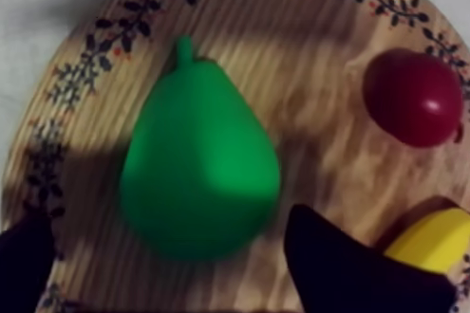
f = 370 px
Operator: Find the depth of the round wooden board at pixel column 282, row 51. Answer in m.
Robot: Estimated at 0.169 meters.
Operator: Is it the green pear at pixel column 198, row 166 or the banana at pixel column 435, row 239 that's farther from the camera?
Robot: That's the banana.
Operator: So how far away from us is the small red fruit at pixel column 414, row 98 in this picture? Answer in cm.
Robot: Estimated at 14.1 centimeters.
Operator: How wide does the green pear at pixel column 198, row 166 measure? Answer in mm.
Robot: Close to 59 millimeters.
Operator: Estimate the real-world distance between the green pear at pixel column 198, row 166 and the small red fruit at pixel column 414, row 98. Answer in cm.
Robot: The distance is about 10.4 centimeters.
